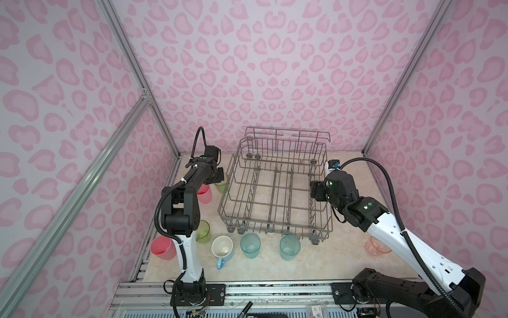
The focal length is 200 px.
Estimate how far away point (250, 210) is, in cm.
93.6
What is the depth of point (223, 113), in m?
1.06
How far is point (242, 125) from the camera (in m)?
1.12
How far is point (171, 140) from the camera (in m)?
1.16
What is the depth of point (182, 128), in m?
1.12
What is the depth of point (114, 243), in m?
0.76
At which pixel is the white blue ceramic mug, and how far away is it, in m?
(221, 244), 0.781 m
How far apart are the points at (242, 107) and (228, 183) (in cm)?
40.9
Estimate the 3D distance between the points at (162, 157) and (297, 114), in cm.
79.2
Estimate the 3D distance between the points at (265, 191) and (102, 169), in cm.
68.2
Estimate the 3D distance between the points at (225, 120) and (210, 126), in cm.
9.3
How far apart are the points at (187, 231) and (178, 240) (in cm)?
3.9
